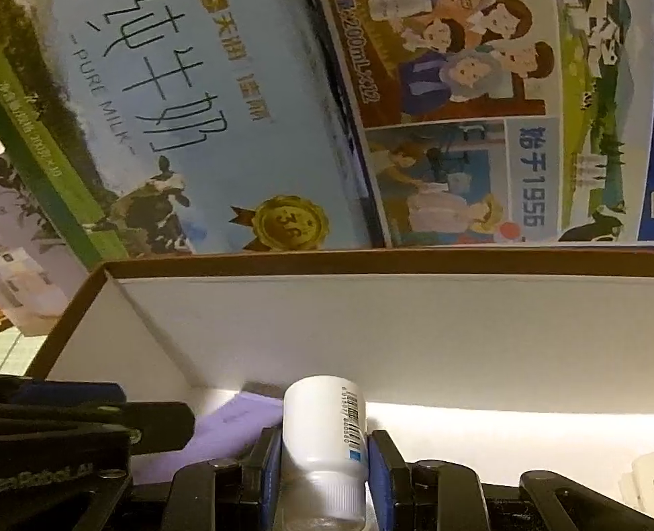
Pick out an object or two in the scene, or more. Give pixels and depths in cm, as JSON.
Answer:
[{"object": "white bottle", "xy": [325, 454], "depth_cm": 12.4}]

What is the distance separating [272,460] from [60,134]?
0.817ft

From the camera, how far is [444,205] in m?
0.33

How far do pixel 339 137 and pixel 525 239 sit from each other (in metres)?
0.15

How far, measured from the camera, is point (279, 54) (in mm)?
232

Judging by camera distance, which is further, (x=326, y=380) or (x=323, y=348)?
(x=323, y=348)

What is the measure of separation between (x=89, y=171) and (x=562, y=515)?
30.4cm

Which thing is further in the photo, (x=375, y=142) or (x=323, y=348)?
(x=375, y=142)

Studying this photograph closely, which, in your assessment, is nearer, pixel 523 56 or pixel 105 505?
pixel 105 505

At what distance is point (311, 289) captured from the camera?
0.727 ft

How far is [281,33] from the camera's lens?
0.733 feet

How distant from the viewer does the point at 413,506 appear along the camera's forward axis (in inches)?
3.63

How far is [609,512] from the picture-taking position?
6.7 centimetres

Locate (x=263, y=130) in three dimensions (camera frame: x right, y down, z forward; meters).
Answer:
(-0.034, -0.073, 0.263)

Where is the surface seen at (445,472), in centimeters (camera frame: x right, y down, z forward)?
(2.3, 4.0, 9.0)

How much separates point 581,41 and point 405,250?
16.2 centimetres

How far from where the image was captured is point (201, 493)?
79 mm

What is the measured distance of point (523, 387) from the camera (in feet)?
0.76
